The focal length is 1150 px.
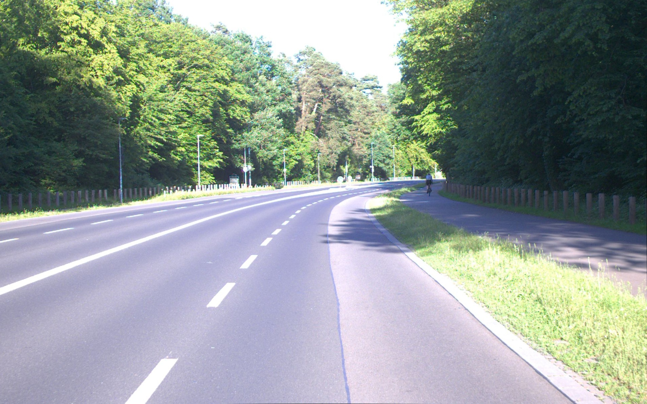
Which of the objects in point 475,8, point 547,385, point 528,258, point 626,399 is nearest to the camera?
point 626,399

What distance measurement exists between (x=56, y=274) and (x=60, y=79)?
5411cm

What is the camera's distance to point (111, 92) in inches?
2833

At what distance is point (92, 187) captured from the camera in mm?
66096

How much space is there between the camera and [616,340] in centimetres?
1004

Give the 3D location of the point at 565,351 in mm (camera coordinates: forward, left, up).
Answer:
(9927, -2098, -1317)

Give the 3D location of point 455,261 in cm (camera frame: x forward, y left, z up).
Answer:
(1978, -230, -108)

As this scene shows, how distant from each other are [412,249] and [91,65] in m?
48.3

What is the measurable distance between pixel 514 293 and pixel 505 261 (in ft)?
11.7

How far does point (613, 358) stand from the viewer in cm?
922

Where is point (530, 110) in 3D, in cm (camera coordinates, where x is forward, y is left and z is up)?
(4833, -875, 361)

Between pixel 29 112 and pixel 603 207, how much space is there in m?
36.7

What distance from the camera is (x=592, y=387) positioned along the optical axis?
8.34m

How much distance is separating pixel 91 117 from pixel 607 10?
4452 cm

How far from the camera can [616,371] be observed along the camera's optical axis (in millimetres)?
8865

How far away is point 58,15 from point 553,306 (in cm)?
6028

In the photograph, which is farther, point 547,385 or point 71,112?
point 71,112

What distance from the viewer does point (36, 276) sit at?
16.9 m

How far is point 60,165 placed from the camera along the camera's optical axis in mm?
65259

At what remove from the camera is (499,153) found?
6172cm

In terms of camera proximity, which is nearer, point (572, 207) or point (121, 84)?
point (572, 207)

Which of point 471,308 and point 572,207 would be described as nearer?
point 471,308

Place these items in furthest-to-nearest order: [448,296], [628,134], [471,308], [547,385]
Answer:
1. [628,134]
2. [448,296]
3. [471,308]
4. [547,385]
